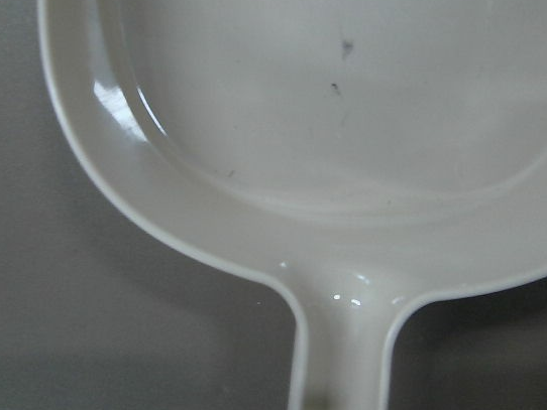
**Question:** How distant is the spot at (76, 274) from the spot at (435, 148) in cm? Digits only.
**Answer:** 16.4

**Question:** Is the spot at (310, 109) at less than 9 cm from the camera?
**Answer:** Nope.

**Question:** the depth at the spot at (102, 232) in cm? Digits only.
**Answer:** 20.5

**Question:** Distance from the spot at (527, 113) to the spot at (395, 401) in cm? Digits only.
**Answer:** 13.7

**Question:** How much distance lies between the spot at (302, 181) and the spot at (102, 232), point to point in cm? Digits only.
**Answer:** 8.9

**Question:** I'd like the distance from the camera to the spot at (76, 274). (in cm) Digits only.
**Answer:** 20.7

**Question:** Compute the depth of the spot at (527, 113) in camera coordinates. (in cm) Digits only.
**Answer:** 19.3

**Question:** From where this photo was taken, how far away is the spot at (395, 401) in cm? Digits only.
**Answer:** 20.9

